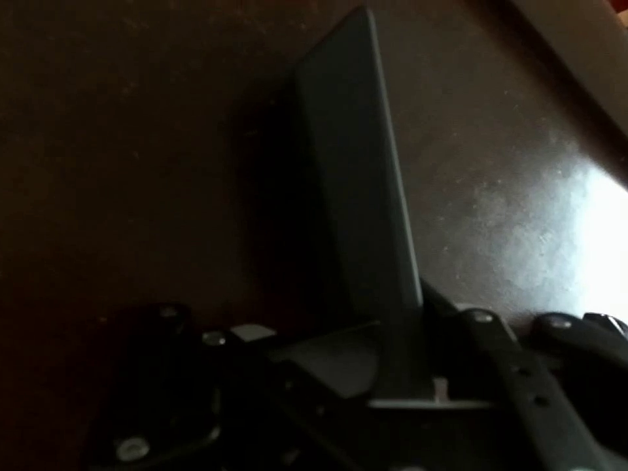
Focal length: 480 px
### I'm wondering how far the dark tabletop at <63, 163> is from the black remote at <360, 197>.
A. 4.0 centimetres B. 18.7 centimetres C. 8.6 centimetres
C.

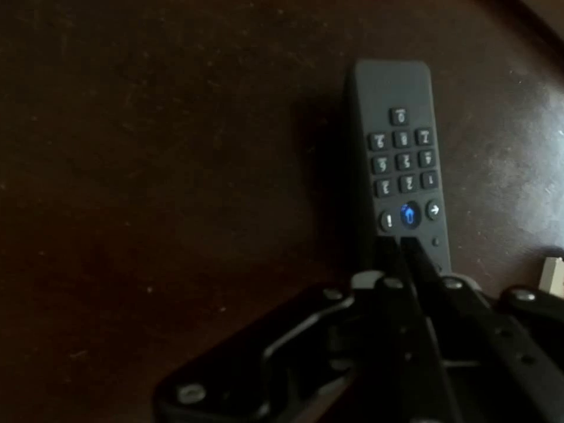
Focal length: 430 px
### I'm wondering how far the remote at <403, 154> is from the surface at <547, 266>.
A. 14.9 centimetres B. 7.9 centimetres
A.

